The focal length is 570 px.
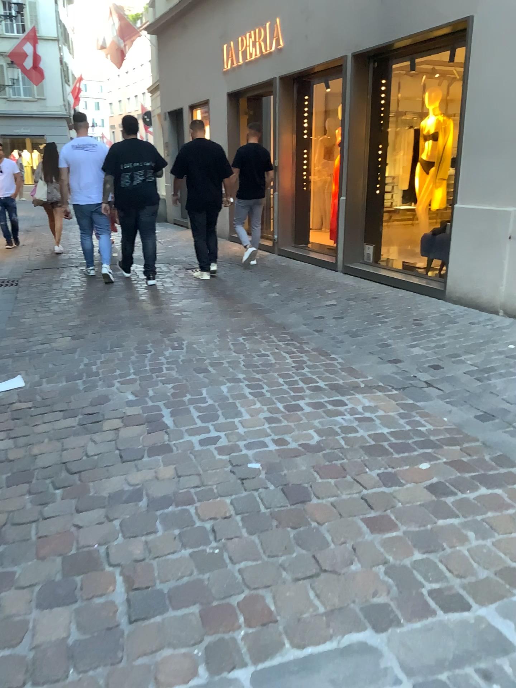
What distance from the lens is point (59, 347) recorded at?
4129mm

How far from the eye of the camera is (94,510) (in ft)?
6.82

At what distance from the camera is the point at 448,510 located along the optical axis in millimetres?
2068

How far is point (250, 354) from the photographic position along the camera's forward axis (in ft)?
12.7

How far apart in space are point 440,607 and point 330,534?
1.38 ft

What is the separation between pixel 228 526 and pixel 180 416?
38.7 inches

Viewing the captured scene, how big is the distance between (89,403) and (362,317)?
8.57 ft

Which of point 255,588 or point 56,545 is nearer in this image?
point 255,588

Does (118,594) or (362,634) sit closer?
(362,634)

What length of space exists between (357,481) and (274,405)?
0.83 m

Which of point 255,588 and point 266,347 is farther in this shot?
point 266,347

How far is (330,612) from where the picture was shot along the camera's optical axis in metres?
1.59

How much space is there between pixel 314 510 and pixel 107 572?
2.42 ft

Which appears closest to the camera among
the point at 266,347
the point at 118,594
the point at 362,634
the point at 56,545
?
the point at 362,634

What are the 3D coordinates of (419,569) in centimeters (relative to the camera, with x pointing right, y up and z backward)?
(50, -72, -176)

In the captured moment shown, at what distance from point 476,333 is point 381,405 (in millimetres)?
1693

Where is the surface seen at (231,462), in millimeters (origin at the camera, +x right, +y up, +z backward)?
(-108, -528, -2396)

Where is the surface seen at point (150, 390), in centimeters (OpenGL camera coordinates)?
(-60, -30, -324)

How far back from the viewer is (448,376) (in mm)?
3525

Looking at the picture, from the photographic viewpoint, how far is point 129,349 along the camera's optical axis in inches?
158

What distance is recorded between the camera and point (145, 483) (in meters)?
2.25

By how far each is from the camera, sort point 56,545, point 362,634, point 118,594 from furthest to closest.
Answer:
point 56,545
point 118,594
point 362,634

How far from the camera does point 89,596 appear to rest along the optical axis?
5.44ft
